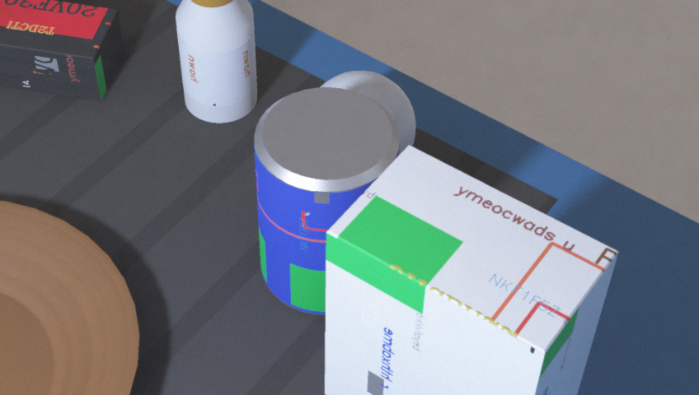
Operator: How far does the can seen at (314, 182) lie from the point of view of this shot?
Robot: It's roughly 60.2cm from the lens.
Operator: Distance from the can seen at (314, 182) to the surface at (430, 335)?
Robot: Roughly 12.1cm.
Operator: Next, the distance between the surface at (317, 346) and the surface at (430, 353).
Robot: Roughly 15.6cm in a straight line.
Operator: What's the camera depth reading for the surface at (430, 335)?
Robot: It's roughly 51.3cm from the lens.
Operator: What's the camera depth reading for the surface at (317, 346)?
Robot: 66.9cm.
